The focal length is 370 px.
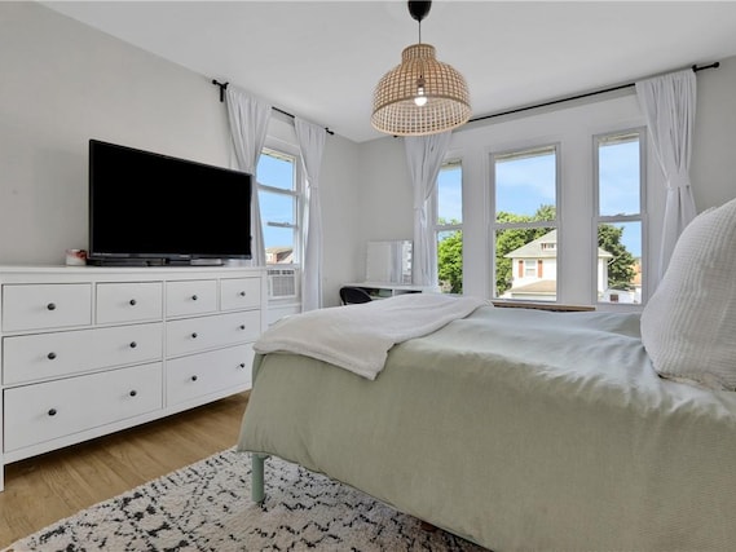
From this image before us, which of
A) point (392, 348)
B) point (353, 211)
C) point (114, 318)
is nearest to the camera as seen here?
point (392, 348)

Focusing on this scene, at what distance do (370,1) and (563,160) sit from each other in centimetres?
240

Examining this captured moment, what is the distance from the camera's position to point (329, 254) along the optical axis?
4.34m

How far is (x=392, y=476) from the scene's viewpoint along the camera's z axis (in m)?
1.04

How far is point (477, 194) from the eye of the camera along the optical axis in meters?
4.07

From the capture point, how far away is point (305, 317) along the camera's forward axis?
1404mm

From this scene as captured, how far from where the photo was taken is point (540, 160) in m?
3.82

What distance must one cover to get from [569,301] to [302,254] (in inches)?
105

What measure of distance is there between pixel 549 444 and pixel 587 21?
2.77 meters

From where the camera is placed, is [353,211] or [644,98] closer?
[644,98]

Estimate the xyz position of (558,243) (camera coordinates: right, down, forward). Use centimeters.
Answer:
(183, -31, 370)

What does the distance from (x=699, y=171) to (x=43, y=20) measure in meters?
4.73

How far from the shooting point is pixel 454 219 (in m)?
4.26

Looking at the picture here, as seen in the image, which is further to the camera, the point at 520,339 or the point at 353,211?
the point at 353,211

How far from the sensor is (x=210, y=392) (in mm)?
2386

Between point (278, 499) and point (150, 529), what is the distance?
0.47 metres

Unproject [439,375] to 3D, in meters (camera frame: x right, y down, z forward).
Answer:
(0.20, 0.28, 1.05)

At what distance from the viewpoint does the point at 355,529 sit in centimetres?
135

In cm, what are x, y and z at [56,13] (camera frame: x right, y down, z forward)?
(-191, -160, 218)

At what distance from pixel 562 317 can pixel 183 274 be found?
2124 mm

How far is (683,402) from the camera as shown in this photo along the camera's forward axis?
0.81 meters

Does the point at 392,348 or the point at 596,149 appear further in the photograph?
the point at 596,149

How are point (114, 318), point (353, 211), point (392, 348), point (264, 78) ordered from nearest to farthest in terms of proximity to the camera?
point (392, 348) < point (114, 318) < point (264, 78) < point (353, 211)
